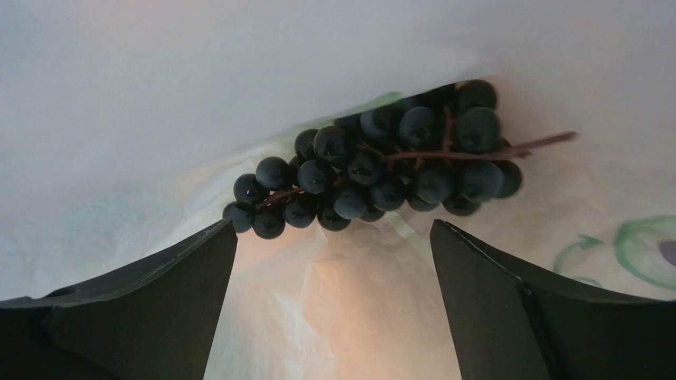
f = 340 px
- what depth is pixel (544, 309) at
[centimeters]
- approx. 6.7 cm
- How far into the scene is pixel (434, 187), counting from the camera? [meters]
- approx. 0.144 m
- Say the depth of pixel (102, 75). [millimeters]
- approx. 268 mm
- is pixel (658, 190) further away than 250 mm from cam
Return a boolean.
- false
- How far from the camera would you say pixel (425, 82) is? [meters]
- approx. 0.163 m
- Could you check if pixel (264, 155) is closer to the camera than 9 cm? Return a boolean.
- false
